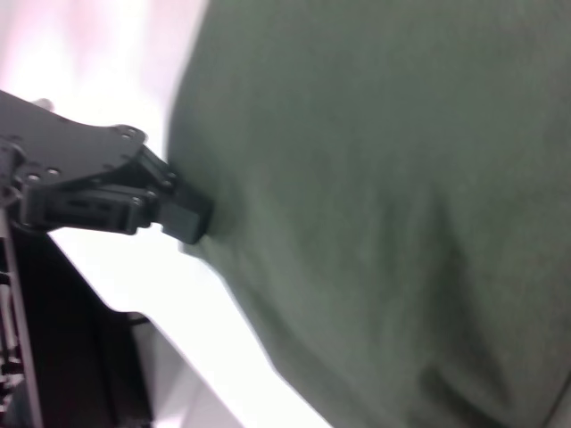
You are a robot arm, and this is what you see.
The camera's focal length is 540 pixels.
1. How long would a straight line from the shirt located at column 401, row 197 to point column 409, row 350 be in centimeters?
6.4
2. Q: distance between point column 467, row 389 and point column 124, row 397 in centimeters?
59.6
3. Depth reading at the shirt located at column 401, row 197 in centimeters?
22.7
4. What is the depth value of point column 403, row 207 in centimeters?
22.7
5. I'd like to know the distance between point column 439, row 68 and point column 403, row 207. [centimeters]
5.8
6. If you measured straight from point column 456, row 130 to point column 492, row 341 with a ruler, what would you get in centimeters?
8.2
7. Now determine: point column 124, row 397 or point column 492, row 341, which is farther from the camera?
point column 124, row 397
